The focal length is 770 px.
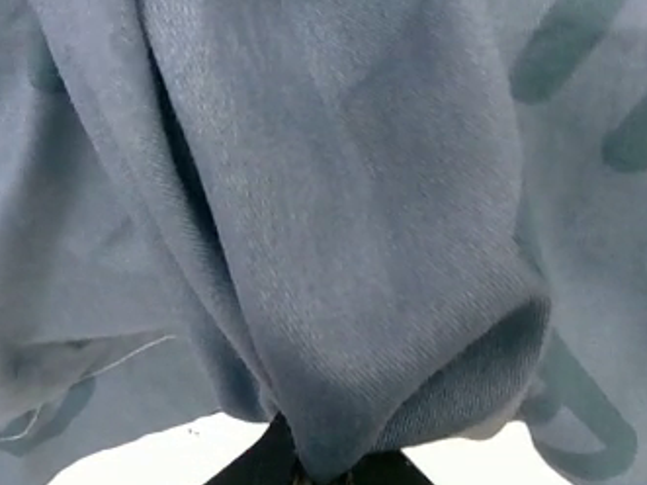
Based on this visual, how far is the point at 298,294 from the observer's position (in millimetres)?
101

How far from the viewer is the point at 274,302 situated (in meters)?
0.101

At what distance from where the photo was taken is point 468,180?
10.5cm

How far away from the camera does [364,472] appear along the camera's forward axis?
9.4 cm

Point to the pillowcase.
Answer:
(335, 176)

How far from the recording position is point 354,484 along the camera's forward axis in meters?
0.090

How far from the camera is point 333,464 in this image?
0.096 m

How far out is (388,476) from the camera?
0.301ft
